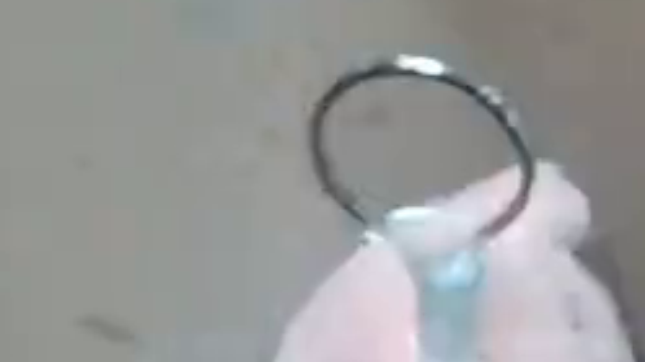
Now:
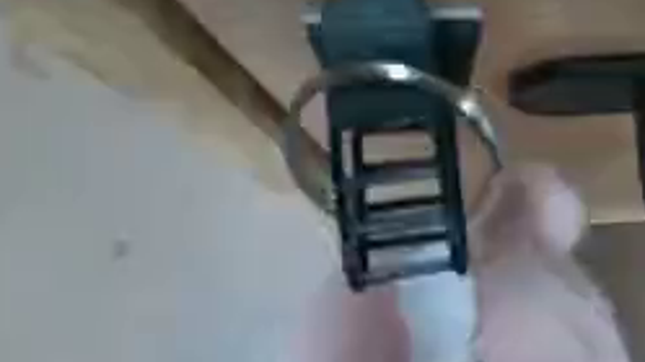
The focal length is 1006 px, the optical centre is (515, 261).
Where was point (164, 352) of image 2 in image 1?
out of view
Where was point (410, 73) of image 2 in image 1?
moved
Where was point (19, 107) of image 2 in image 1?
out of view
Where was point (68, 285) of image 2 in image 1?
out of view
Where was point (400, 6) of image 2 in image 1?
out of view
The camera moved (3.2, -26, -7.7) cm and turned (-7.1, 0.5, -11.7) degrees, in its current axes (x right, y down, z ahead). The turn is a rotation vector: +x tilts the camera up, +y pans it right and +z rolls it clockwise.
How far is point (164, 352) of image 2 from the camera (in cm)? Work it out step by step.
In image 1: out of view, so can't triangulate
Estimated depth ≈ 40.0 cm
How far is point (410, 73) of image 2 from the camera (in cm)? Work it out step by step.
In image 1: it moved, so can't triangulate
Estimated depth ≈ 11.2 cm
